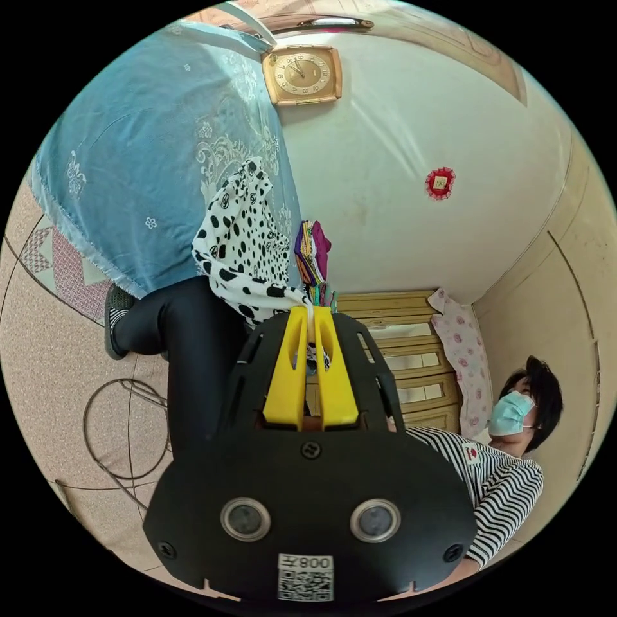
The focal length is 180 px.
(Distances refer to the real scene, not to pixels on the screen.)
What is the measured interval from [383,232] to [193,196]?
1612 mm

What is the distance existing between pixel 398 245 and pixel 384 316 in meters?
0.922

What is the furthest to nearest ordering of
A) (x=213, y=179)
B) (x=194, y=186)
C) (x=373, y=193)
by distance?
(x=373, y=193) → (x=213, y=179) → (x=194, y=186)

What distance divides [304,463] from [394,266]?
2168 millimetres

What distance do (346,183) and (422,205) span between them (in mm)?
670

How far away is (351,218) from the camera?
1388 millimetres

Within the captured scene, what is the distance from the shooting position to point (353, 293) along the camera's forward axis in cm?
247.4

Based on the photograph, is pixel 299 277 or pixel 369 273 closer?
pixel 299 277

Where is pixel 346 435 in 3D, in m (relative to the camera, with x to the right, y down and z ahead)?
(0.011, 0.040, 0.051)

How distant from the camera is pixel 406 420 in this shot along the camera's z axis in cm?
159.9

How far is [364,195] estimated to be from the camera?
3.838 ft

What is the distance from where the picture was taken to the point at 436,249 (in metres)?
1.572

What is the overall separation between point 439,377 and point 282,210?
2294 mm

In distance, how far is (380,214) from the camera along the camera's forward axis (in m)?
1.314

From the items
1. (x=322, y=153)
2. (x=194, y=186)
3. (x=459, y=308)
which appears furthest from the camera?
(x=459, y=308)

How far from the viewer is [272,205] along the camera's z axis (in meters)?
0.706

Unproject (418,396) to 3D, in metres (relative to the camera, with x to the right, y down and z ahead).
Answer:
(1.222, 0.948, 1.709)

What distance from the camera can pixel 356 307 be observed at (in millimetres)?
2316

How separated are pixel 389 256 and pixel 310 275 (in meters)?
1.007

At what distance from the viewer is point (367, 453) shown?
0.148 feet

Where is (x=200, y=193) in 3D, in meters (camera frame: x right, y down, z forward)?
(-0.209, -0.226, 0.258)

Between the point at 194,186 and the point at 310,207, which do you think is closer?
the point at 194,186

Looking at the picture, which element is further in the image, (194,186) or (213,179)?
(213,179)
